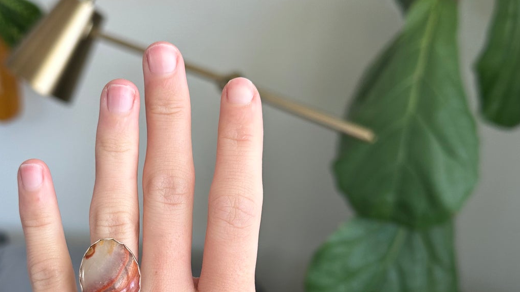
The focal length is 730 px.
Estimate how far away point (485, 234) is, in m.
1.175
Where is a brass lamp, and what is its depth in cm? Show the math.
Location: (76, 42)
Edges: (22, 39), (373, 134)
Size in the image = √((373 − 22)² + (134 − 39)²) = 364 px
Real size ≈ 52.3 cm
Distance = focal length × real size ÷ size in the image = 730 × 52.3 ÷ 364 = 104.9 cm
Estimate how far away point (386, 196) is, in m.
0.811
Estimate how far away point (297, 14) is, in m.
1.202
